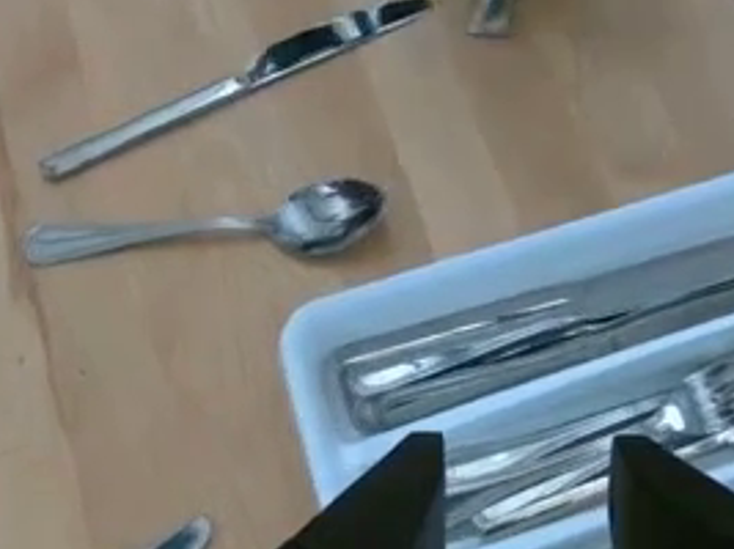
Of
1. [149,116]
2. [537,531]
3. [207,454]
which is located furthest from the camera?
[149,116]

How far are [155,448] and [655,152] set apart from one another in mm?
284

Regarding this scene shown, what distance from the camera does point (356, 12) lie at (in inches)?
19.45

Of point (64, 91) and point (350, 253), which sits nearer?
point (350, 253)

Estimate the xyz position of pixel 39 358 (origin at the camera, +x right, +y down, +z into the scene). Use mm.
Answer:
(-153, 40, 433)

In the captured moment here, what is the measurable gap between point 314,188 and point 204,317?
0.266 ft

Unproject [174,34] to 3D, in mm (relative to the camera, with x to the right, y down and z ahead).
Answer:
(-103, -130, 499)

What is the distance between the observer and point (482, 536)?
14.84 inches

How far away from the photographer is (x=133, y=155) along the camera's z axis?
0.471 m

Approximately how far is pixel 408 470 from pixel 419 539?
0.65 inches

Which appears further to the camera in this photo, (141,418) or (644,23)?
(644,23)

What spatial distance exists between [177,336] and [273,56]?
0.529ft

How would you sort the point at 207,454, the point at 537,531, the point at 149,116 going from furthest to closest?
the point at 149,116 > the point at 207,454 > the point at 537,531

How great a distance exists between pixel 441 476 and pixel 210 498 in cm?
32.6

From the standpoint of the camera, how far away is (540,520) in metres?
0.374

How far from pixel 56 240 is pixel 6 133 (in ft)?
0.233

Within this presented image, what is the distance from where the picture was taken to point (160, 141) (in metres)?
0.474

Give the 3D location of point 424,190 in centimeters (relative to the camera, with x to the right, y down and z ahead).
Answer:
(3.0, -4.2, 45.0)

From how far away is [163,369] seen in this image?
1.397 feet

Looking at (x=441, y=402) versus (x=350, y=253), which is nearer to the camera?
(x=441, y=402)

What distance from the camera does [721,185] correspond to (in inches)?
15.34

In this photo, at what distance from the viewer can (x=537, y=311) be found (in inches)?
16.05

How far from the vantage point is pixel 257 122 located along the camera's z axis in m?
0.474
